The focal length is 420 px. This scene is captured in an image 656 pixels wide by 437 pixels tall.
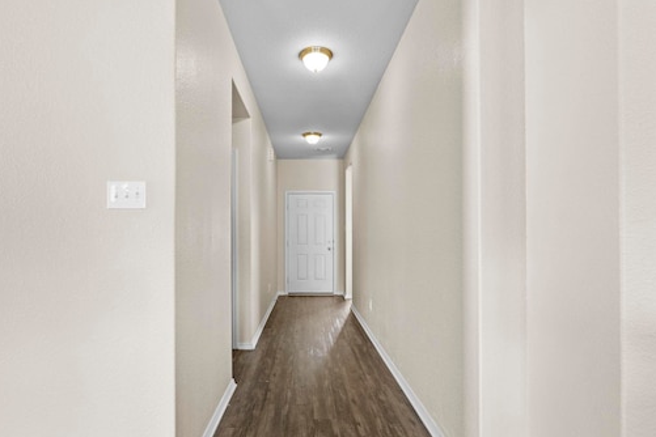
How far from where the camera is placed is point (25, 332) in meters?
1.71

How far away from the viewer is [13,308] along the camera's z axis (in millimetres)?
1713

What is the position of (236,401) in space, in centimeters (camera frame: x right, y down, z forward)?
(-63, 126, 284)

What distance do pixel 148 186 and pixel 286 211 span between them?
6.15m

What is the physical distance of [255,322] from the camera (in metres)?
4.42

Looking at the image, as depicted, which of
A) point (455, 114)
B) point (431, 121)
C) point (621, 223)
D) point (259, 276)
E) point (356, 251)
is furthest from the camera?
point (356, 251)

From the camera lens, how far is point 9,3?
1.78m

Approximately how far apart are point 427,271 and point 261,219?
2869 millimetres

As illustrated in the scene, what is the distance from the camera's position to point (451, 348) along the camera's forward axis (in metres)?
2.13

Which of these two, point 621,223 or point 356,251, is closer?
point 621,223

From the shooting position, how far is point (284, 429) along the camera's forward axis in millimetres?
2410

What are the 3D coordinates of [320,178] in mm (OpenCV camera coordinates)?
(-159, -746, 8022)

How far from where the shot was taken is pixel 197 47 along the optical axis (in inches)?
85.7

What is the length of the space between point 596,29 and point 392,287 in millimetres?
2473

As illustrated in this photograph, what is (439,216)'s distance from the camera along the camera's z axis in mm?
2371

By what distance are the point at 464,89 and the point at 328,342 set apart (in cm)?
319

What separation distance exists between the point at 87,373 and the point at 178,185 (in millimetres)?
885

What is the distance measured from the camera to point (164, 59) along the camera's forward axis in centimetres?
177

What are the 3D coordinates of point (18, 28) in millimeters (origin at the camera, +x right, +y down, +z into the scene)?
(-1321, -812, 1773)

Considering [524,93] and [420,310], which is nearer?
[524,93]

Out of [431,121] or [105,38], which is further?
[431,121]

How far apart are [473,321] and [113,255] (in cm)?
156

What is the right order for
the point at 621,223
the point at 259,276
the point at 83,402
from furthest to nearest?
the point at 259,276 > the point at 83,402 > the point at 621,223
